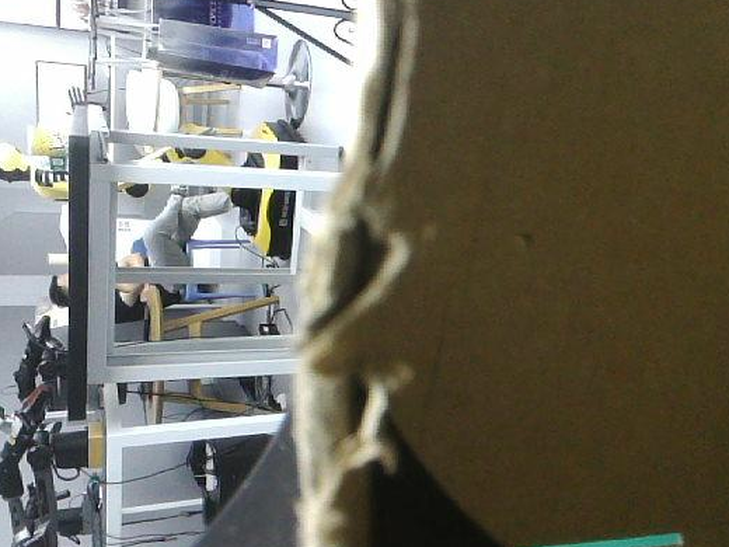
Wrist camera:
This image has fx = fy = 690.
For this image, determine the depth of point 317,154.
A. 1.41 m
B. 2.77 m
C. 0.72 m
B

At what distance from the camera does point 334,136 appear?
A. 2.85 m
B. 5.19 m
A

Which is further into the scene, point 35,139 or point 283,160?
A. point 35,139
B. point 283,160
B

Distance of point 161,464 relative to point 317,154?
A. 0.45 m
B. 0.64 m
C. 1.30 m
D. 0.91 m
C

For this image, determine the depth of point 56,226.
A. 8.42 m
B. 4.41 m
B

Give the depth of point 161,464 relative to the camera.
A. 2.33 m
B. 4.00 m
A

